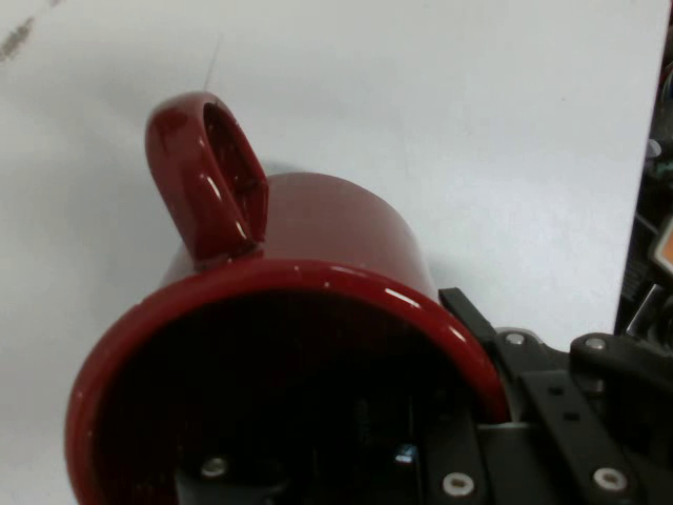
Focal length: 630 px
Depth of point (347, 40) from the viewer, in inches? That's 9.7 in.
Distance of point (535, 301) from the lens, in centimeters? It's roughly 26.6 cm from the lens.
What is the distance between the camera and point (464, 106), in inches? That's 10.0 in.
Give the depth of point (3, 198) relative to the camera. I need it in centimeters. Maybe 24.4 cm.
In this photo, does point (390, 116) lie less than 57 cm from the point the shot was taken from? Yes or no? yes
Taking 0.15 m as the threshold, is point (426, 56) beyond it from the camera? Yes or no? yes
